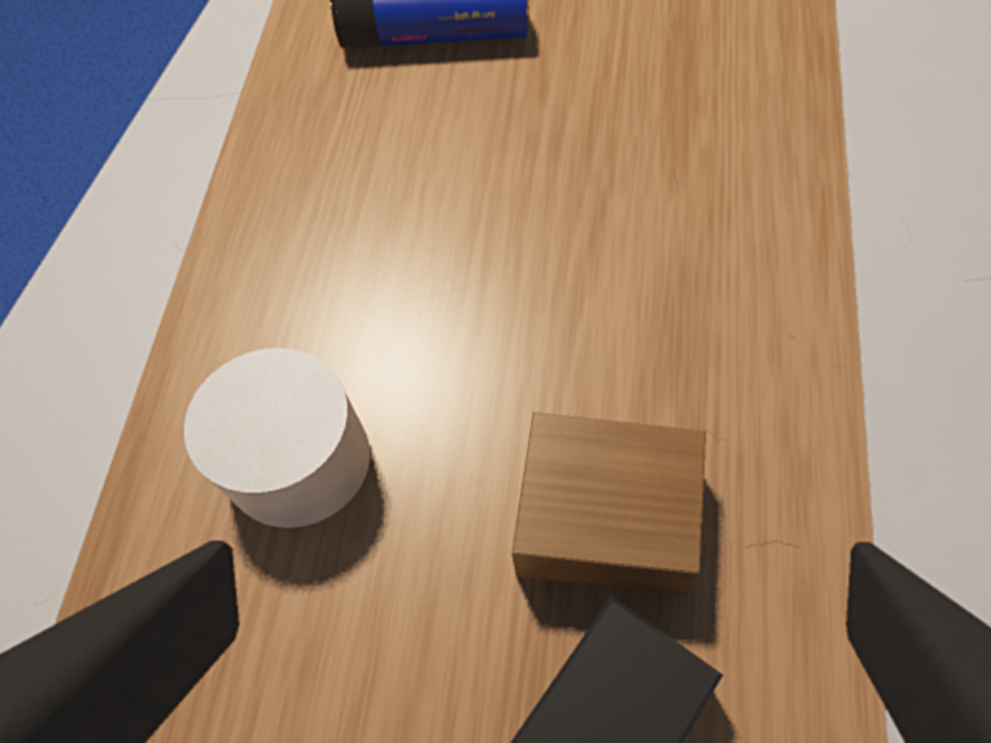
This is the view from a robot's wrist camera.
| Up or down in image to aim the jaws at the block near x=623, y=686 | down |
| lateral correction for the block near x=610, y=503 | right: 0.9 cm |
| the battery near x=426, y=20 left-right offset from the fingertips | left: 5.8 cm |
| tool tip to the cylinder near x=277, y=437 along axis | 9.9 cm |
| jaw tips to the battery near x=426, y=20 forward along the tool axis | 21.9 cm |
